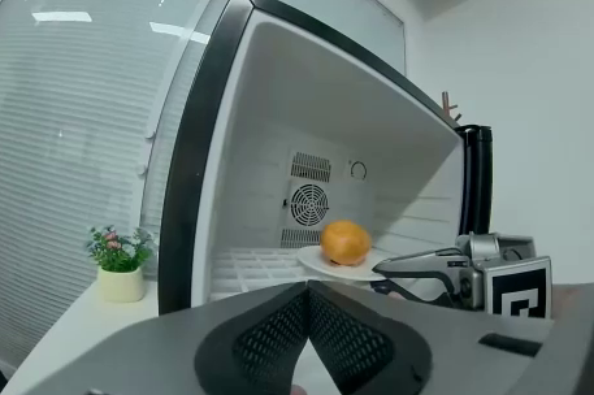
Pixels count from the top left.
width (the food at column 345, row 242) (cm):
6.7
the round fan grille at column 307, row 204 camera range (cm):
37.2
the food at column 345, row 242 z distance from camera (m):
0.246
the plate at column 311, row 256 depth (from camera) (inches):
10.2
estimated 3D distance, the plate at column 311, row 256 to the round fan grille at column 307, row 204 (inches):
5.1
